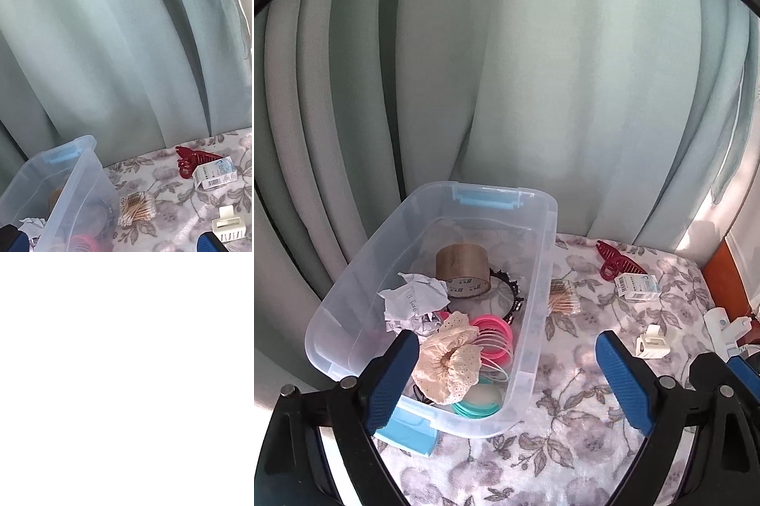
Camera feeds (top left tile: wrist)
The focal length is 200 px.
Question: Identify the one closer to the camera: the white clip near (x=228, y=226) or the small box near (x=215, y=175).
Answer: white clip

Question: Which of the point at (x=91, y=193) and the point at (x=166, y=149) is at the front, depth-wise?
Answer: point at (x=91, y=193)

Question: How far are the small box near (x=215, y=175) and the white clip near (x=228, y=226) from each other? (in centimetres) Number only.
Answer: 11.5

Question: Find the depth of the point at (x=53, y=23). (in centimetres) Number only.
Answer: 35.0

Question: whats closer to the camera the point at (x=224, y=61) or the point at (x=114, y=141)
Answer: point at (x=224, y=61)

Question: Estimate how far from the lens the point at (x=111, y=95) is. (in centimetres) Number only.
Answer: 44.0

